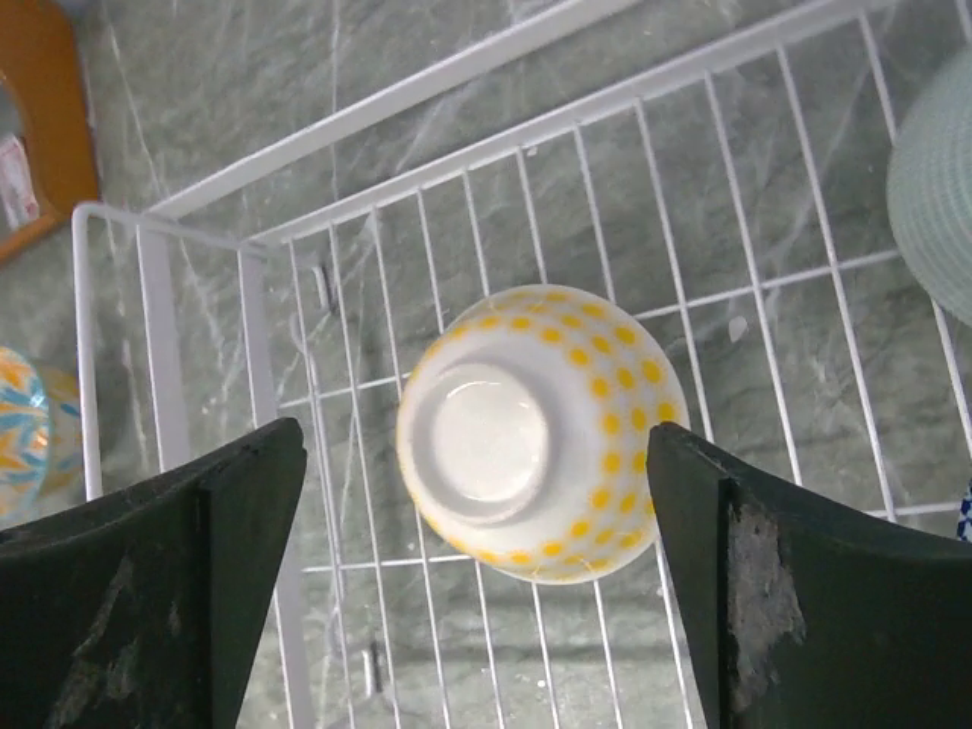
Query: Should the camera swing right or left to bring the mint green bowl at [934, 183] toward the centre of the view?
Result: right
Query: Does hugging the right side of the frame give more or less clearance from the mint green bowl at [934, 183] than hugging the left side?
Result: less
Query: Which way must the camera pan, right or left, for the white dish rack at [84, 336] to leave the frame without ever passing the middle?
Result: right
